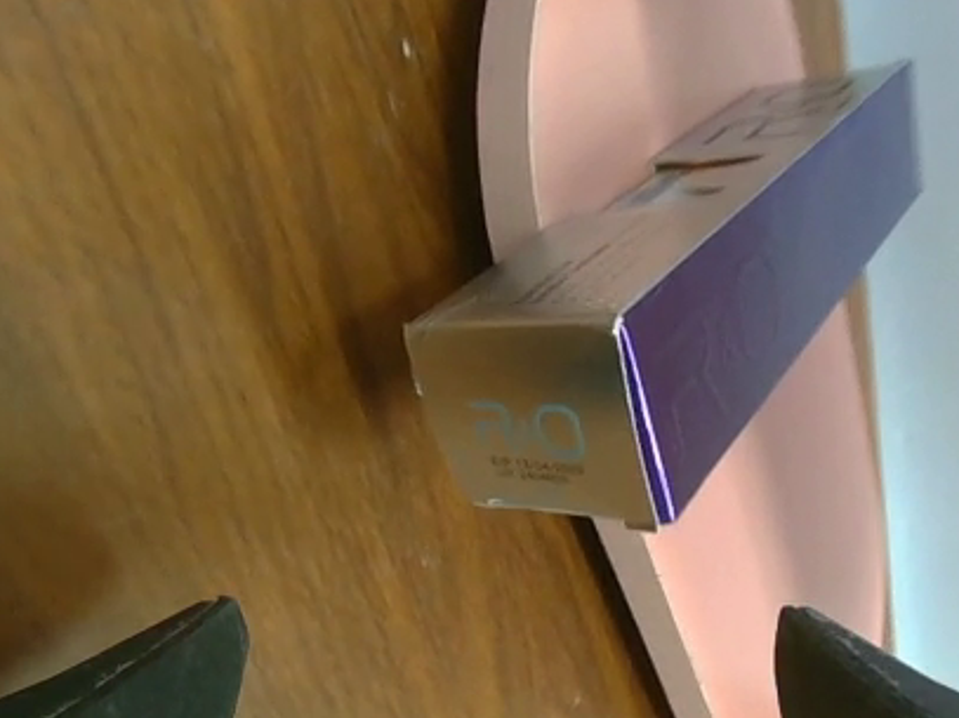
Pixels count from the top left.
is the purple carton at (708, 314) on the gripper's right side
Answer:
Yes
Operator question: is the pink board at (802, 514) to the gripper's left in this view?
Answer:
No
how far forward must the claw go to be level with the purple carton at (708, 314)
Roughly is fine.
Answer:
Roughly 0.06 m ahead of the tips.
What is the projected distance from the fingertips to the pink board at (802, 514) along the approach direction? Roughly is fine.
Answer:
0.14 m.
